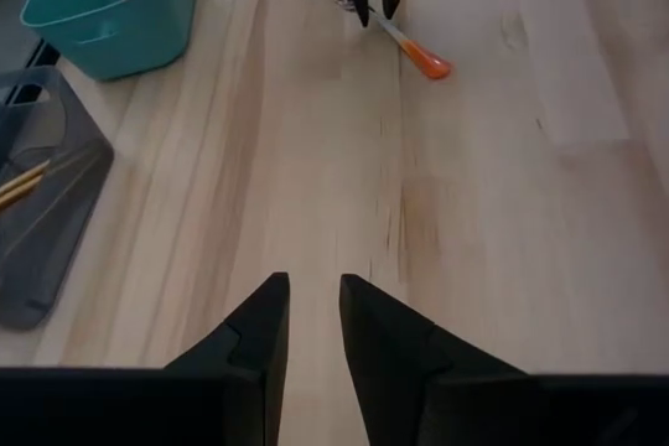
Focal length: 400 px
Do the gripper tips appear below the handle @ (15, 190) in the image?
Yes.
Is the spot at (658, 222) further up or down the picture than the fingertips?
The spot at (658, 222) is further up in the picture.
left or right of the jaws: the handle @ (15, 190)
Hmm, left.
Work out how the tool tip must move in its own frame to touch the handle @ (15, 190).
You'd move 22.8 centimeters left, 2.7 centimeters down and 21.5 centimeters forward.
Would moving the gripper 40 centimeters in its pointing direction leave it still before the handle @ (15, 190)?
no
